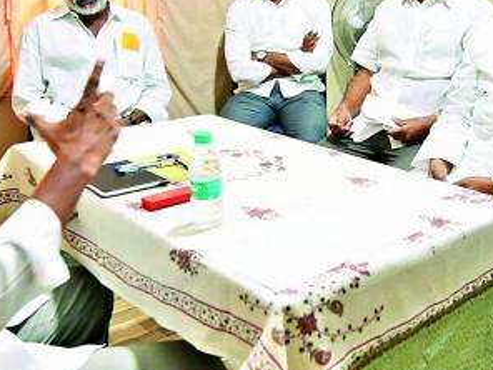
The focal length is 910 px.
<question>The plastic water bottle at <205, 182> — depth? Measure in m.</question>
<answer>Roughly 1.58 m.</answer>
<question>How far apart are the spot at <14, 280> and the plastic water bottle at <205, 182> in real space, point to point? Measure in m.</question>
<answer>Roughly 0.45 m.</answer>
<question>What's the spatial distance between the black notebook at <124, 180> and the shirt cuff at <37, 242>? Measure in m.</question>
<answer>Roughly 0.52 m.</answer>
